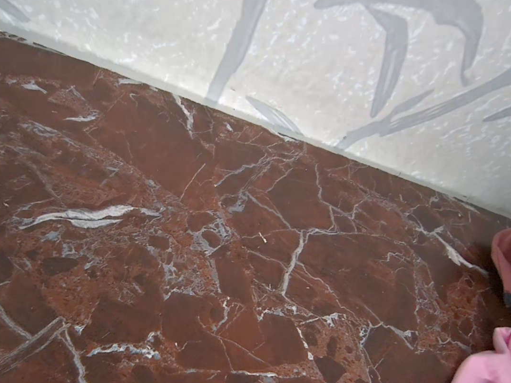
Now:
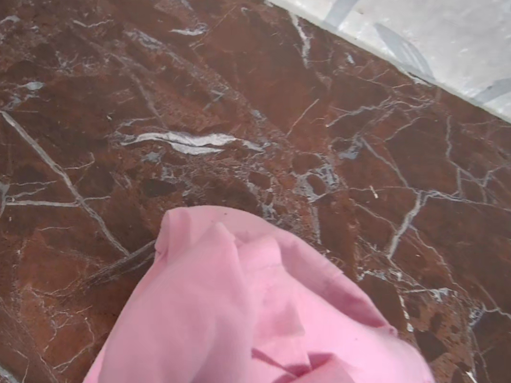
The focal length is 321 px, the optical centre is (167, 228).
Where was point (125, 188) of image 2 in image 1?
[25, 270]
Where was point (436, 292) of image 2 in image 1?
[328, 318]
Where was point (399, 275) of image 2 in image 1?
[294, 309]
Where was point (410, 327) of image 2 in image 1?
[310, 355]
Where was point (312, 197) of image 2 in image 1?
[208, 250]
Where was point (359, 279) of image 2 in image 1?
[259, 320]
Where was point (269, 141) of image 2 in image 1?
[164, 206]
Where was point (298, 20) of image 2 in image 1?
[180, 99]
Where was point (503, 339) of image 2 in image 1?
[390, 350]
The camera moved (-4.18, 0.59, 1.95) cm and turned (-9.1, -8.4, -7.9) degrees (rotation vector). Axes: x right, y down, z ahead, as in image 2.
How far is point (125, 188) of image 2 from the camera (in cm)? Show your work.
In image 1: (25, 270)
Lens distortion: small
Without the rotation = (25, 270) rotated by (9.1, 8.4, 7.9) degrees = (78, 202)
Disparity in x = 78 - 125 = -47 px
Pixels from centre = 78 - 167 = -89 px
Depth = (focal length × move right - pixels from centre × move ahead) / disparity = (321 × (-4.18) - (-89) × 1.95) / (-47) = (-1341.78 - (-173.55)) / (-47) = -1168.23 / (-47) = 24.9 cm
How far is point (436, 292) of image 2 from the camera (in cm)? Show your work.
In image 1: (328, 318)
Lens distortion: small
Without the rotation = (328, 318) rotated by (9.1, 8.4, 7.9) degrees = (373, 296)
Disparity in x = 373 - 436 = -63 px
Pixels from centre = 373 - 167 = 206 px
Depth = (focal length × move right - pixels from centre × move ahead) / disparity = (321 × (-4.18) - 206 × 1.95) / (-63) = (-1341.78 - 401.7) / (-63) = -1743.48 / (-63) = 27.7 cm
